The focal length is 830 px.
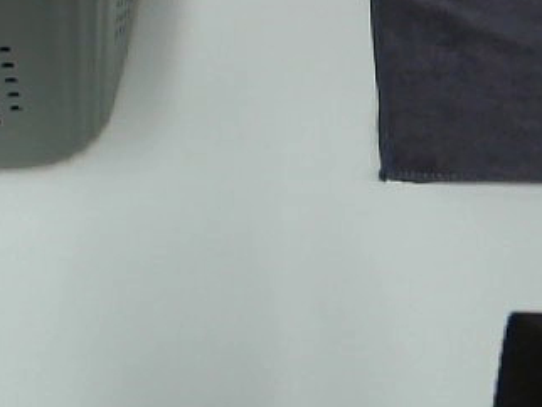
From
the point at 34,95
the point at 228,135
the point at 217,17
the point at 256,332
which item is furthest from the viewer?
the point at 217,17

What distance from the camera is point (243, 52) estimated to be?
0.452 metres

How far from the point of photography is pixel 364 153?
1.419ft

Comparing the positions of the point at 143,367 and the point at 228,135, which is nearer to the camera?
the point at 143,367

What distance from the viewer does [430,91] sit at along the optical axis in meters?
0.458

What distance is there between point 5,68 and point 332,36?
8.18 inches

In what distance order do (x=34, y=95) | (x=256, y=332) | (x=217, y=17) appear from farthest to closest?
(x=217, y=17) > (x=256, y=332) > (x=34, y=95)

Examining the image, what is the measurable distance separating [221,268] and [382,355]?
0.083m

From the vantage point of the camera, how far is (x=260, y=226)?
40.2 centimetres

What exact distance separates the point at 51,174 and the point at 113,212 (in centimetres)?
3.7

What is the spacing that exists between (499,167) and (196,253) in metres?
0.168

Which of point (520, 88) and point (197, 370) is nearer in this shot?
point (197, 370)

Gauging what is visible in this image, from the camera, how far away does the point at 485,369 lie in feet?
1.266

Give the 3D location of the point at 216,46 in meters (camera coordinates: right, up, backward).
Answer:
(-0.030, 0.087, -0.451)

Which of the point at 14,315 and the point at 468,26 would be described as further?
the point at 468,26

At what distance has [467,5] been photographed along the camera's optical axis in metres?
0.494

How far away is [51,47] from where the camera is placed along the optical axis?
0.316 meters

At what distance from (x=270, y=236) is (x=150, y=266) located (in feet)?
0.195

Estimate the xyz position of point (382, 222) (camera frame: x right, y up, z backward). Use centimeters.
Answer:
(5.5, -0.9, -41.4)

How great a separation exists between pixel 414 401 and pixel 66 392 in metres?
0.150

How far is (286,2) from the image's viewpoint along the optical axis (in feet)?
1.558

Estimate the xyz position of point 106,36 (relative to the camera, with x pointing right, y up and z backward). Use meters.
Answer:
(-0.070, 0.071, -0.348)

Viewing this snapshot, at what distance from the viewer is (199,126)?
424 mm
